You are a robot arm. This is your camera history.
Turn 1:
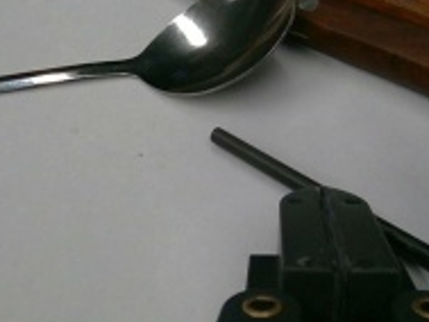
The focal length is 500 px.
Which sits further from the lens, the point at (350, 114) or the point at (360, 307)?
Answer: the point at (350, 114)
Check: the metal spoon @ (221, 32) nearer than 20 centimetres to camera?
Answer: yep
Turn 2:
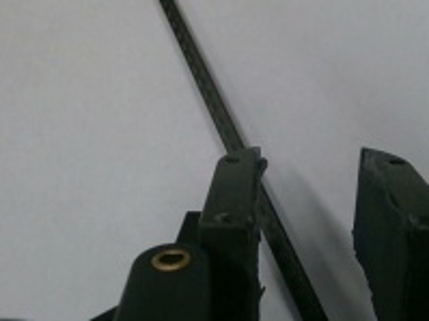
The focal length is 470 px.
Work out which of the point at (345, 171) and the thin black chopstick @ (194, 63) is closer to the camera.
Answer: the point at (345, 171)
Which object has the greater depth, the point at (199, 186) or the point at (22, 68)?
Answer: the point at (22, 68)
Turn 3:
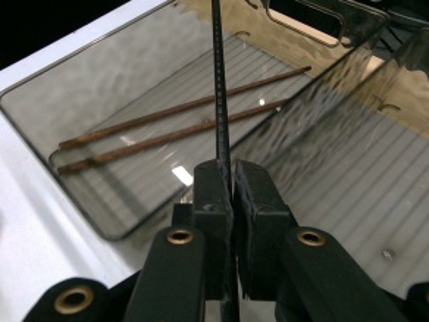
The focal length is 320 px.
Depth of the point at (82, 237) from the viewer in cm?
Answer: ~23.4 centimetres
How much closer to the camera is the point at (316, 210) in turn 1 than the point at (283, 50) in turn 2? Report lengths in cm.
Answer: 5.4 centimetres
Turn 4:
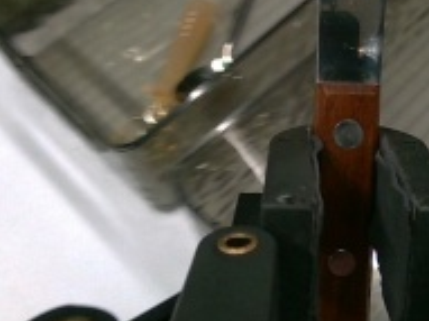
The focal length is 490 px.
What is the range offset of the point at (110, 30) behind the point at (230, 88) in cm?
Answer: ~11.1 centimetres
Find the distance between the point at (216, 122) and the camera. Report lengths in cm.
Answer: ~23.9 centimetres
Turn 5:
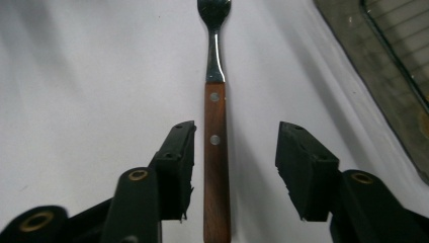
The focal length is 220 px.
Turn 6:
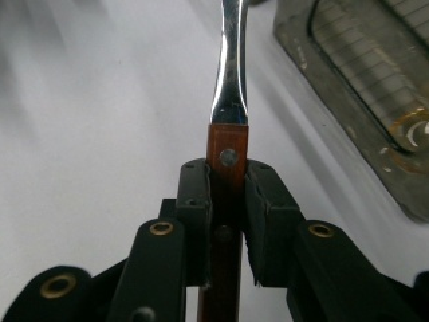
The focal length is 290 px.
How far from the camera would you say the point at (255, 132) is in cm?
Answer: ~18.0 centimetres
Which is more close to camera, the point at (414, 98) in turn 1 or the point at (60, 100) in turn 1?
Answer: the point at (414, 98) in turn 1
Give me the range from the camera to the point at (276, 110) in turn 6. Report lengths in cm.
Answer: ~18.3 centimetres
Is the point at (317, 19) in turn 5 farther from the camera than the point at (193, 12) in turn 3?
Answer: nope
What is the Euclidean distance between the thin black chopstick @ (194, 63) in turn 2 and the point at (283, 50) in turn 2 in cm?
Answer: ~2.8 centimetres
